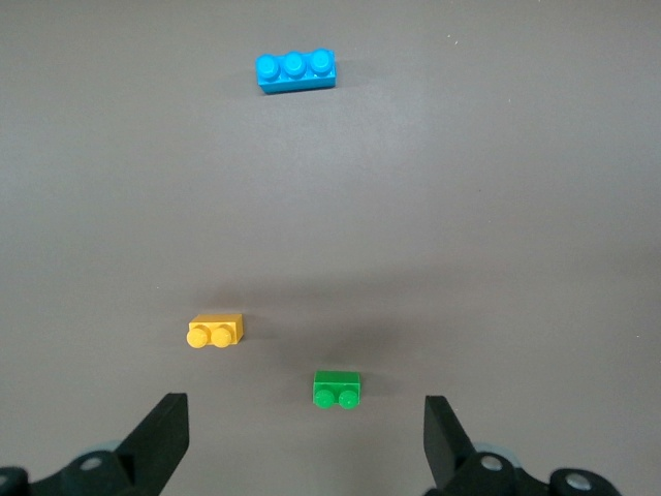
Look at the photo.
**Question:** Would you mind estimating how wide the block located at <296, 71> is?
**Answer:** 2 inches

